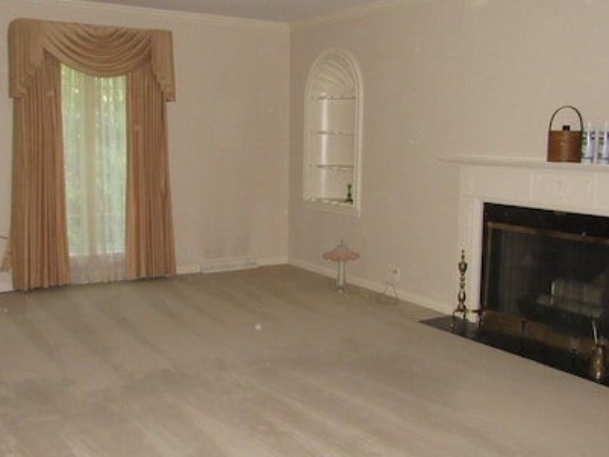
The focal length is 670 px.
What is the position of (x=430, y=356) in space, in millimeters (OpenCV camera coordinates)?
(825, 838, 4496)

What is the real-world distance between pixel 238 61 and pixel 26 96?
2213 millimetres

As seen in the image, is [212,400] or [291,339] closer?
[212,400]

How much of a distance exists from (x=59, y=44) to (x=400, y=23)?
2.95m

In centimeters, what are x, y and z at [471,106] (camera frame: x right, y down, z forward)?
(129, -94, 527)

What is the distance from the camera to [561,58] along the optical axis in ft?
15.1

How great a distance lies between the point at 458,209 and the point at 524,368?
4.92 feet

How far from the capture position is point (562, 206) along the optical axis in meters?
4.57

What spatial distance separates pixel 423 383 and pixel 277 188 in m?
3.77

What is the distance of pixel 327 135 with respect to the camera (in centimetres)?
713

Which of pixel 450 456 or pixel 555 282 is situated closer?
pixel 450 456

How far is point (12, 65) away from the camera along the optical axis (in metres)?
5.61

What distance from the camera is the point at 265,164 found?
7.27 m

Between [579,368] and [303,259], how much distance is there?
137 inches

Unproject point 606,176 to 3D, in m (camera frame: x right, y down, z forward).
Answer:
(1.86, -0.32, 4.27)

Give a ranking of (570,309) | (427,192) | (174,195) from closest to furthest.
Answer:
(570,309)
(427,192)
(174,195)

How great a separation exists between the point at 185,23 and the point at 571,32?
11.9 feet

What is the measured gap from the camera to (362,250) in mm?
6424

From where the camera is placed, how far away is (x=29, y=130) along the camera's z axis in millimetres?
5712

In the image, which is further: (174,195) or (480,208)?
(174,195)

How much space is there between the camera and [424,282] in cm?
578

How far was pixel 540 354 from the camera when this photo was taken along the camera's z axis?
4.55m

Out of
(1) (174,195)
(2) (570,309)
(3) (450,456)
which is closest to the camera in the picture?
(3) (450,456)
